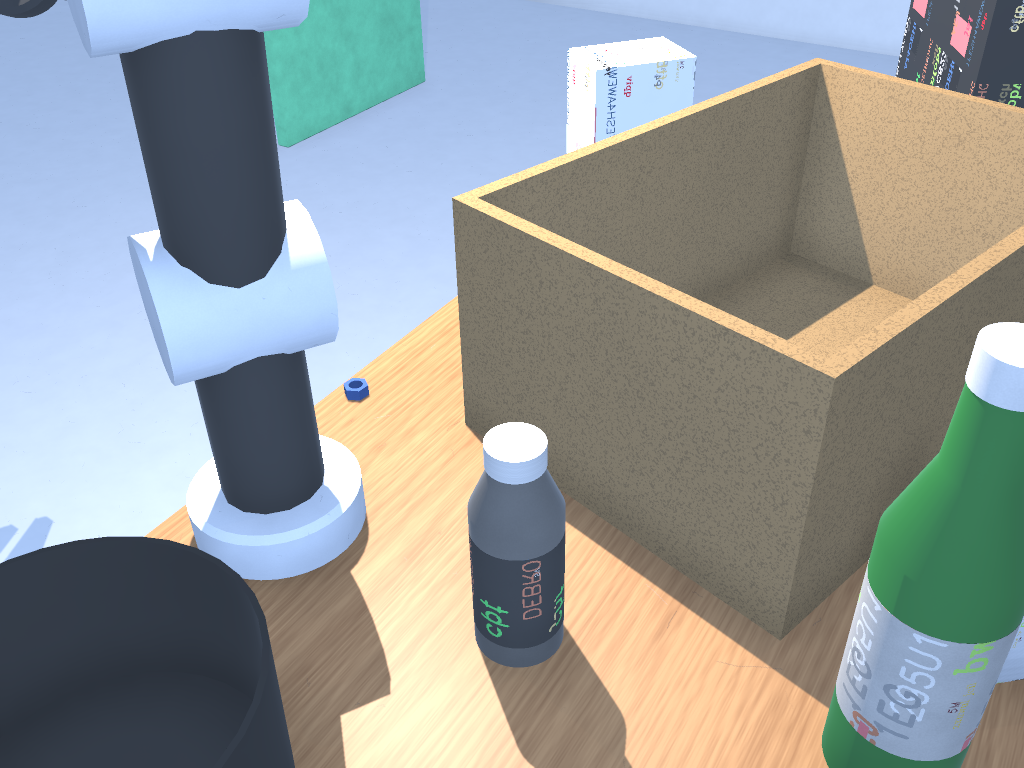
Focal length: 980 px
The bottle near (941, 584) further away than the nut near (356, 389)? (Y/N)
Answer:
N.
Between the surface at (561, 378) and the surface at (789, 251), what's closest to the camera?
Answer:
surface at (561, 378)
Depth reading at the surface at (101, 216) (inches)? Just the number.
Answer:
100.8
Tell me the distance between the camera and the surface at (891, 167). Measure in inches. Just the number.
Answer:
30.2
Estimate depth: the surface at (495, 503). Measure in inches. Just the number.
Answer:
17.9
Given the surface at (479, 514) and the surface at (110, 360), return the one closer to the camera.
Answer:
surface at (479, 514)
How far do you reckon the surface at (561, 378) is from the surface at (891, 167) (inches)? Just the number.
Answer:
14.6
